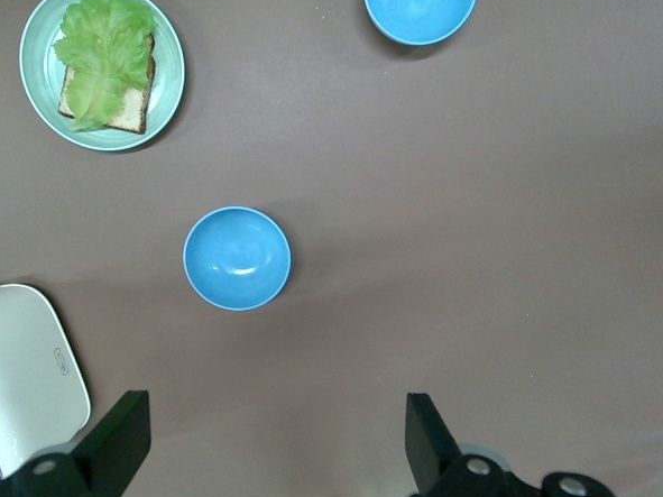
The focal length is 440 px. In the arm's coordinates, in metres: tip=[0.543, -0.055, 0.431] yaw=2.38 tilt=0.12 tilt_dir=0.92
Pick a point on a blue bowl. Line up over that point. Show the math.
Blue bowl: at (238, 256)
Where the gripper would land: (295, 218)
Error right in the picture ≈ -0.079 m
Error up in the picture ≈ -0.049 m
Picture right, in the arm's axes = (cos(yaw), sin(yaw)) = (cos(2.38), sin(2.38)) = (-0.724, 0.690)
Picture up, in the arm's axes = (-sin(yaw), cos(yaw)) = (-0.690, -0.724)
Move = error right × picture right + error up × picture up = -0.079 × (-0.724, 0.690) + (-0.049) × (-0.690, -0.724) = (0.091, -0.019) m
Target = tip + move = (0.543, -0.055) + (0.091, -0.019) = (0.634, -0.074) m
Length of the move = √(0.091² + (-0.019)²) = 0.093 m
Lined up before moving (within 0.02 m)? 0.093 ≥ 0.02, so no
